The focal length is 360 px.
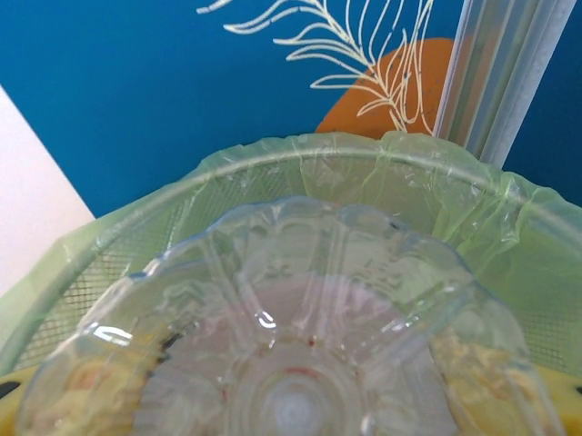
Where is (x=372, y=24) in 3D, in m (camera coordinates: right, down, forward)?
(0.047, -0.110, 0.202)

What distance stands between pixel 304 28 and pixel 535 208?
0.146 metres

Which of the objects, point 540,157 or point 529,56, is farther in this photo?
point 540,157

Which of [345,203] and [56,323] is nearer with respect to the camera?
[56,323]

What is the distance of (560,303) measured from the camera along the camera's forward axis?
16.1 centimetres

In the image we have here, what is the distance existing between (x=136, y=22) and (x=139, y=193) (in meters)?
0.104

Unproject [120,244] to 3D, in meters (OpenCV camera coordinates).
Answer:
(-0.085, 0.013, 0.179)

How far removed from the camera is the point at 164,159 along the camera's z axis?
21.9 centimetres

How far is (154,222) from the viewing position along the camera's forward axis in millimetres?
191

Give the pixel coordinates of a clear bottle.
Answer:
[291,362]

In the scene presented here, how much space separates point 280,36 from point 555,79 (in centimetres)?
16.0

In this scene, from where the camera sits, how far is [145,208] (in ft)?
0.618

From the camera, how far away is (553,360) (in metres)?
0.169

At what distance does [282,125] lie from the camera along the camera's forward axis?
0.751 ft

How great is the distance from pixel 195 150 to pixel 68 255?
0.094 meters

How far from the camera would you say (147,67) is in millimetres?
180

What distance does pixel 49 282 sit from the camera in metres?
0.156
